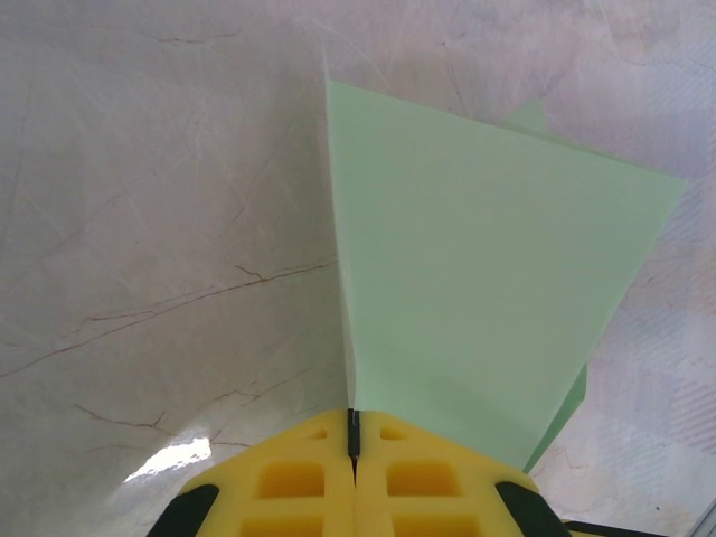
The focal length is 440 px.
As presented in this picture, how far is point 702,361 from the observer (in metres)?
0.372

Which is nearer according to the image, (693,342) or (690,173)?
(690,173)

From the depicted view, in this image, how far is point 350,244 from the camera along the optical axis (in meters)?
0.120

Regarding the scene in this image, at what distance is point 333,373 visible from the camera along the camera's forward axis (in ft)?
0.405

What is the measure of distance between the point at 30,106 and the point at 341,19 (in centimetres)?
7.4

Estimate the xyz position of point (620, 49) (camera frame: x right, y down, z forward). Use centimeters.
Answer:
(13.0, -10.6, 21.0)

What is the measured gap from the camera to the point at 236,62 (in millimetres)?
96

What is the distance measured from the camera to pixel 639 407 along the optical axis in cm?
28.7

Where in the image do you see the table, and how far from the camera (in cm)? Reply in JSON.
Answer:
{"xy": [134, 224], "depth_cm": 8.7}

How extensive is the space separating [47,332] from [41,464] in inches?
1.00

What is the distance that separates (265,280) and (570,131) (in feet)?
0.508

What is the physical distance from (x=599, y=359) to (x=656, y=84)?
0.156 metres

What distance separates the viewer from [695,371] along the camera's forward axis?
14.29 inches

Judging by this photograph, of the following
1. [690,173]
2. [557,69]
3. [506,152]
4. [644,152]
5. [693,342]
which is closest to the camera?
[506,152]

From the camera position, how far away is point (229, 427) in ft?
0.346

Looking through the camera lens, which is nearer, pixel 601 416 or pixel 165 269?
pixel 165 269

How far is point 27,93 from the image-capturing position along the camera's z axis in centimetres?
7.4

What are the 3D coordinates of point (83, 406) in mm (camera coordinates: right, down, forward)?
(-53, 27, 85)
